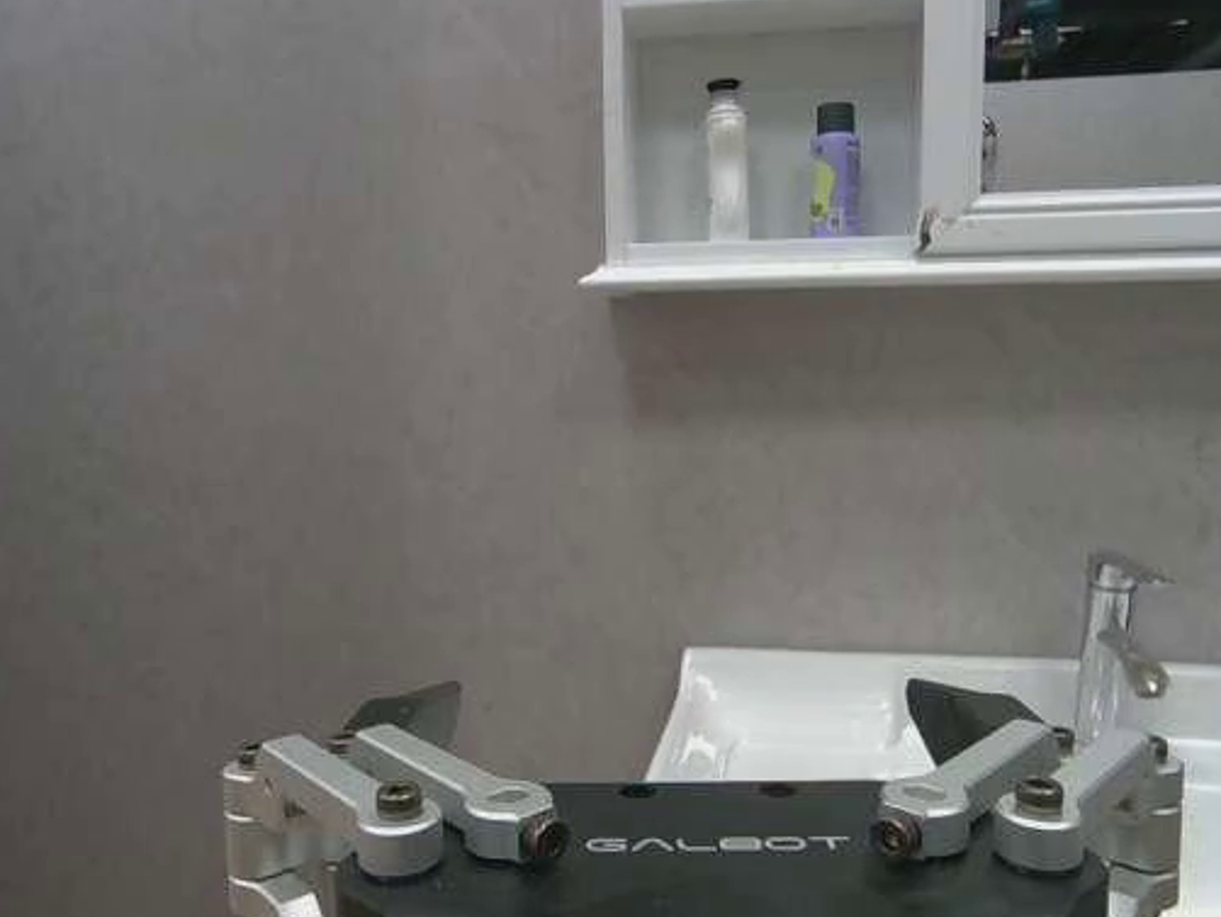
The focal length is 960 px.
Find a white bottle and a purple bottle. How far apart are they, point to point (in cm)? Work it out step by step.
White bottle: pixel (726, 115), depth ~ 84.2 cm
Purple bottle: pixel (835, 149), depth ~ 82.3 cm
Difference in the image plane ~ 10.0 cm
Depth difference = 84.2 - 82.3 = 1.9 cm
Straight-line distance = sqrt(difference in the image plane**2 + depth difference**2) = sqrt(10.0**2 + 1.9**2) = 10.2 cm
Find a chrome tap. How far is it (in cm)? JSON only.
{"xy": [1115, 662], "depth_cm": 83.0}
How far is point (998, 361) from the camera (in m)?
0.895
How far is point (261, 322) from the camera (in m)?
1.010
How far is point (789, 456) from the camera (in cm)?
94.0
